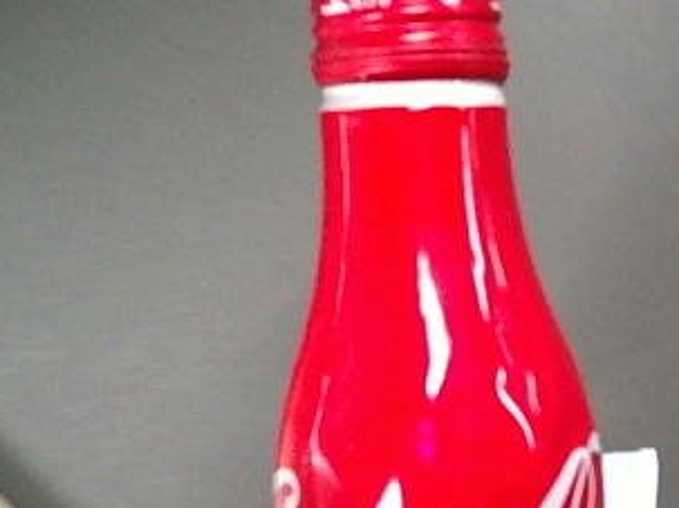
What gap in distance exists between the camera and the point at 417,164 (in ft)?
0.35

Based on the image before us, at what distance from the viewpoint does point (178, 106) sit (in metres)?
0.27

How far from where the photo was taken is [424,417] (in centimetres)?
10.5

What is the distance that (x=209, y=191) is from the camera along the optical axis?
27.1cm

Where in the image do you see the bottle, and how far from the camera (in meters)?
(440, 437), 0.104 meters

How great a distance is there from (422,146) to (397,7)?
0.02 metres

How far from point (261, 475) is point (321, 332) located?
0.554ft

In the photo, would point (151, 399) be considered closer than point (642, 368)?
No

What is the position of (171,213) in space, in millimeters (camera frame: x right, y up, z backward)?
(-49, 12, -273)

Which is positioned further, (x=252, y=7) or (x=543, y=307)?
(x=252, y=7)

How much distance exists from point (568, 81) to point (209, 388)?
143 mm

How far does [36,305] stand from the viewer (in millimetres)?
280

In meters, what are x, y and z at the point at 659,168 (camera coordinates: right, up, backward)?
(0.097, 0.026, -0.252)

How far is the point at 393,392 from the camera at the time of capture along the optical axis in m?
0.11

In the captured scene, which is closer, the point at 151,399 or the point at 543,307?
the point at 543,307

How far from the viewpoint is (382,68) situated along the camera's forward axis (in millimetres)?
108

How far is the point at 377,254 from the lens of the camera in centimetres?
10.9

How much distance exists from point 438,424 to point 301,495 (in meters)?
0.02
